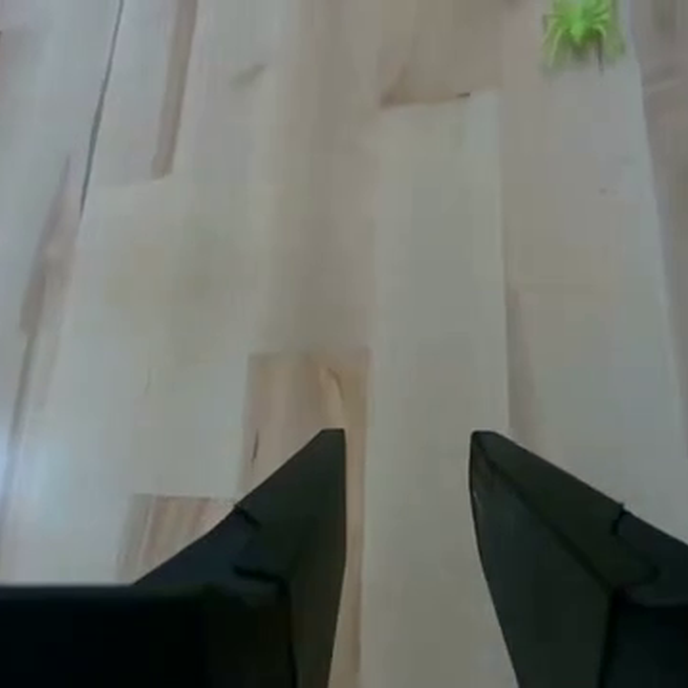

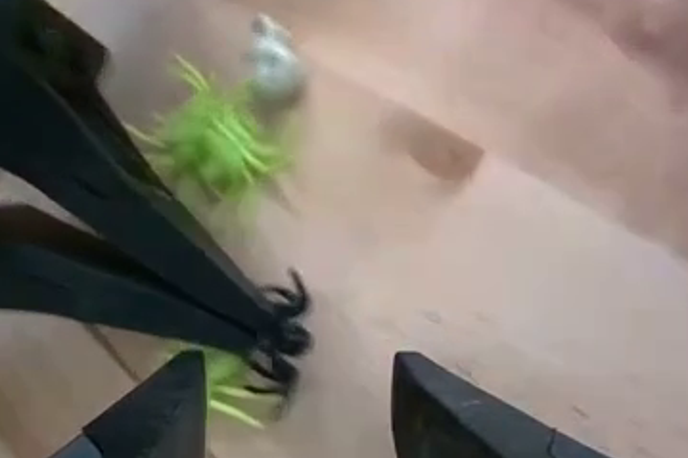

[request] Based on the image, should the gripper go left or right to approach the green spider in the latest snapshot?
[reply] left
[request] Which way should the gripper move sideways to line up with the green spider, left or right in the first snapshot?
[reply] right
